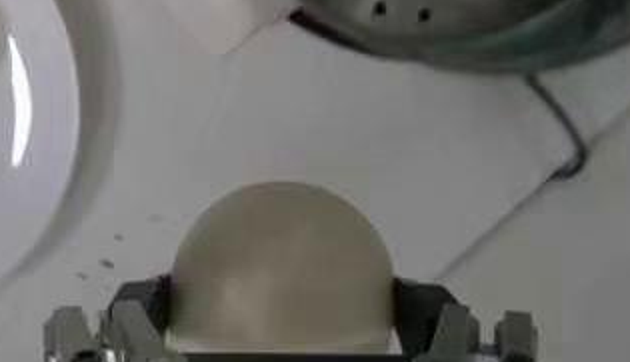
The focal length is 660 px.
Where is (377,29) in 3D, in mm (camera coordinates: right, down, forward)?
(32, -80, 344)

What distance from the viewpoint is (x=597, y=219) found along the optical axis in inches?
23.44

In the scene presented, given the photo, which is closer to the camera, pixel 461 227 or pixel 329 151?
pixel 329 151

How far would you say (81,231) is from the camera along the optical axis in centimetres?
48.3

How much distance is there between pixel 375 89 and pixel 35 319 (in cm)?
31.7

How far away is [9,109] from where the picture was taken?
1.406ft

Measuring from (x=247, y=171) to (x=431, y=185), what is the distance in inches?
6.04

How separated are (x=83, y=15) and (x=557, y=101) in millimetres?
385

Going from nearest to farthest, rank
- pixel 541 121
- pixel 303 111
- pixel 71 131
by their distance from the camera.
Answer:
pixel 71 131, pixel 303 111, pixel 541 121

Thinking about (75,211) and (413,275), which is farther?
(413,275)

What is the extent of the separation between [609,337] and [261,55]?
0.417 meters

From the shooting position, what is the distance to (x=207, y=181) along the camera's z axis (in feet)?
1.626

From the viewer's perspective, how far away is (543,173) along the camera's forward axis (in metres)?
0.573

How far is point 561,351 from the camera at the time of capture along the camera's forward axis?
2.054ft

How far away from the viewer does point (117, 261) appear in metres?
0.497

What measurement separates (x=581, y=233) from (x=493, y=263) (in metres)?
0.085

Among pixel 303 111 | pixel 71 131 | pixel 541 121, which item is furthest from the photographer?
pixel 541 121

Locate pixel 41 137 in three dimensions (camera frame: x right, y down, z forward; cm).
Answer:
(-19.4, -3.1, 44.4)

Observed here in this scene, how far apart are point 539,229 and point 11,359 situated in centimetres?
44.5

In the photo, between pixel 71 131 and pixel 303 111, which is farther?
pixel 303 111

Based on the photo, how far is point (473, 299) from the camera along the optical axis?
0.585 meters

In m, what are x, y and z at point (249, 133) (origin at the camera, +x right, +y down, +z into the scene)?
(-0.051, -0.037, 0.493)

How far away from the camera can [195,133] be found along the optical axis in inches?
18.98
